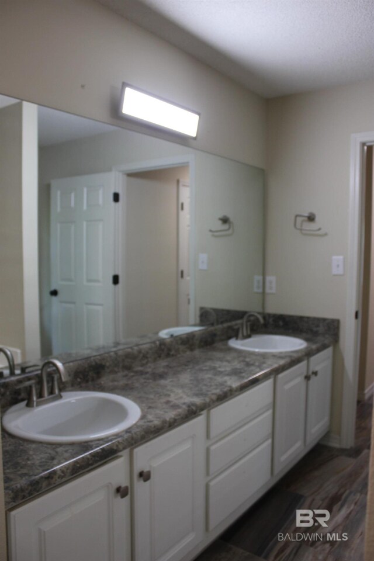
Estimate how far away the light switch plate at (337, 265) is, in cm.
280.9
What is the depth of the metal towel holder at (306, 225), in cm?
292.8
